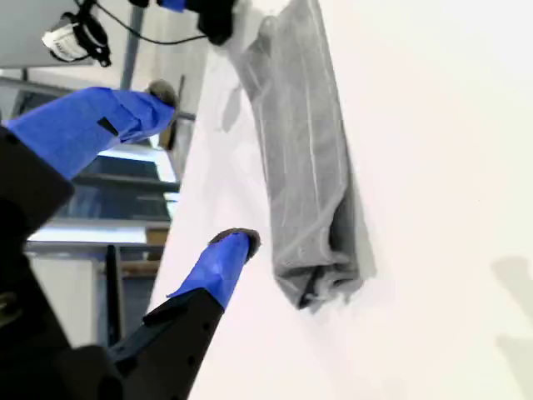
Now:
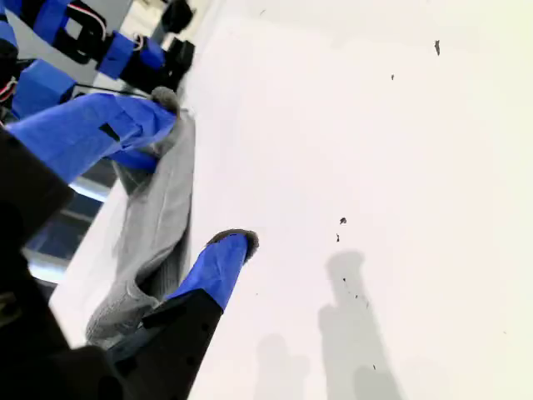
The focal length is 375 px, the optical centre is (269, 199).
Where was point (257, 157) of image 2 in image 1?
[414, 64]
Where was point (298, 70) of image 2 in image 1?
out of view
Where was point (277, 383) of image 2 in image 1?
out of view
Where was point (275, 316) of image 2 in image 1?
[518, 217]
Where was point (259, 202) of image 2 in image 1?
[440, 111]
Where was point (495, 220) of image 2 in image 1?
out of view
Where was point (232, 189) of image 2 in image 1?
[388, 105]
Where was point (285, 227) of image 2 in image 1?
[496, 129]
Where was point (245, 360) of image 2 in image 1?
[489, 262]
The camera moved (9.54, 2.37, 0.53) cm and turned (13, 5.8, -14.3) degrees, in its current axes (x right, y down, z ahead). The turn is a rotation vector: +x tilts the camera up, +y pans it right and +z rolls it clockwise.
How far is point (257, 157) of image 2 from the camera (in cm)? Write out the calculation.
In image 1: (414, 64)
Lens distortion: small
Corrected for the turn = (414, 64) rotated by (-13, -5.8, 14.3) degrees = (383, 188)
Disparity in x = 383 − 257 = 126 px
Pixels from centre = 383 − 269 = 114 px
Depth = (focal length × move right − pixels from centre × move ahead) ÷ disparity = (375 × 9.54 − 114 × 0.53) ÷ 126 = (3577.5 − 60.42) ÷ 126 = 3517.08 ÷ 126 = 27.9 cm
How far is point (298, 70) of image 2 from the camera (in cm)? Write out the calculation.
In image 1: out of view, so can't triangulate
Depth by eye ≈ 28.8 cm
